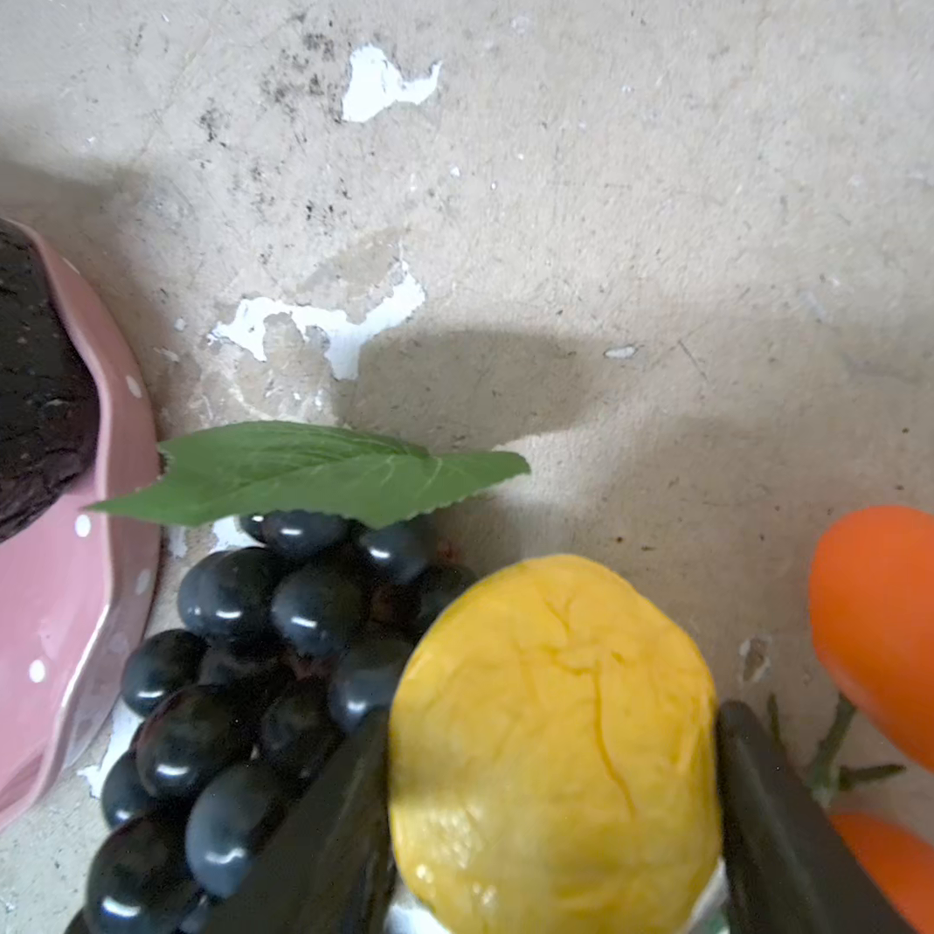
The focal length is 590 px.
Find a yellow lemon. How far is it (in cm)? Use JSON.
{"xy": [556, 819], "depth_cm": 7.6}
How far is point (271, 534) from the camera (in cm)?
12.1
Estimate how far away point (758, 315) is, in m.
0.133
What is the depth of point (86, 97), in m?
0.199
